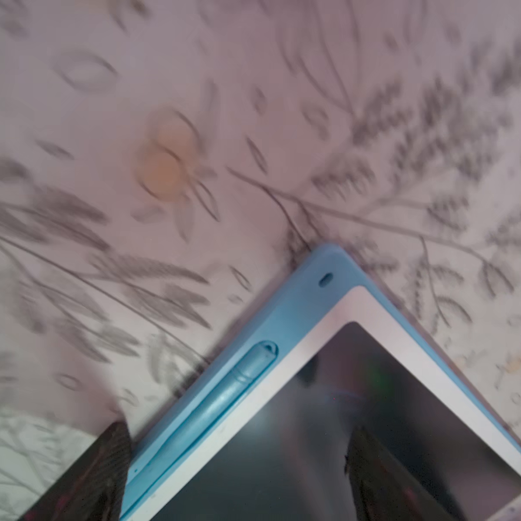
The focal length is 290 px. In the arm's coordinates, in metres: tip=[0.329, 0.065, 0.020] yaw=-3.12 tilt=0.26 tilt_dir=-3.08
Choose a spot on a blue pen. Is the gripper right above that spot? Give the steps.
Blue pen: at (235, 384)
Spot straight below the gripper: (243, 423)
Offset right in the picture ≈ -0.003 m
Offset up in the picture ≈ 0.017 m
Picture right, in the arm's axes = (cos(yaw), sin(yaw)) = (cos(-3.12), sin(-3.12)) = (-1.000, -0.022)
Picture up, in the arm's axes = (-sin(yaw), cos(yaw)) = (0.022, -1.000)
Move = offset right * picture right + offset up * picture up = -0.003 * (-1.000, -0.022) + 0.017 * (0.022, -1.000) = (0.003, -0.017) m
Goal = tip + move = (0.329, 0.065) + (0.003, -0.017) = (0.332, 0.048) m
Distance to move = sqrt(0.003^2 + (-0.017)^2) = 0.017 m
Lined up (within 0.02 m)? 0.017 < 0.02, so yes
